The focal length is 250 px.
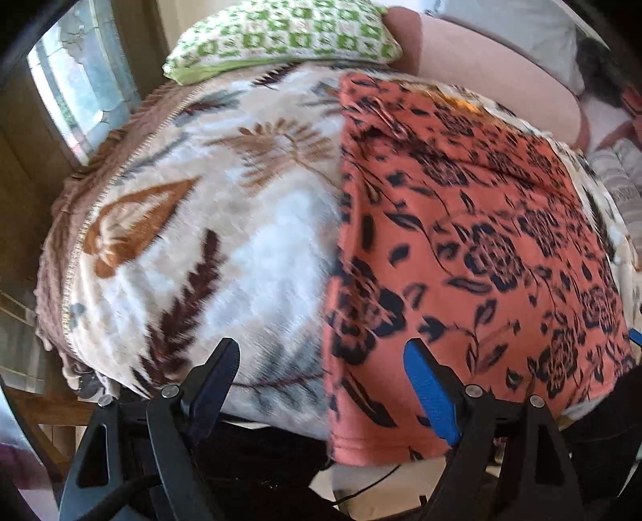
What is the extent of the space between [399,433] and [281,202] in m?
0.185

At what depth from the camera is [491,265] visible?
0.597ft

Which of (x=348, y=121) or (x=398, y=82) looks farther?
(x=398, y=82)

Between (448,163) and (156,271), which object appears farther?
(448,163)

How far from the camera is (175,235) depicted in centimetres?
19.2

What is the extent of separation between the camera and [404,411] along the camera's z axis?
13.5 cm

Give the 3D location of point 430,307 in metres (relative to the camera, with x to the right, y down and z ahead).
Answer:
(0.079, 0.023, 0.163)

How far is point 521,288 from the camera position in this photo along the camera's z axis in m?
0.171

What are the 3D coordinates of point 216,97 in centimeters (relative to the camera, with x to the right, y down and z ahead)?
(-19.2, -33.2, 33.9)

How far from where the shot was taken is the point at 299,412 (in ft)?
0.480

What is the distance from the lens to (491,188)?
0.231 m

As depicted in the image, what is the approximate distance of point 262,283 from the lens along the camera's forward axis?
172 millimetres

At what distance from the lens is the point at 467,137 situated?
0.271m

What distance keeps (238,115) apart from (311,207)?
248 mm

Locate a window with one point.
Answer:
(76, 92)

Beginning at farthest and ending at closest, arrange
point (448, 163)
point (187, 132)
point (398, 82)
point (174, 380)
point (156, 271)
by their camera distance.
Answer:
point (398, 82)
point (187, 132)
point (448, 163)
point (156, 271)
point (174, 380)

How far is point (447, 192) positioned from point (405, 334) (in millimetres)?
156

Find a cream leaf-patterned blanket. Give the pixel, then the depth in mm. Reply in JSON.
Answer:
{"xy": [192, 224], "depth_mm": 197}

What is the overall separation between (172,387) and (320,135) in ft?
0.944
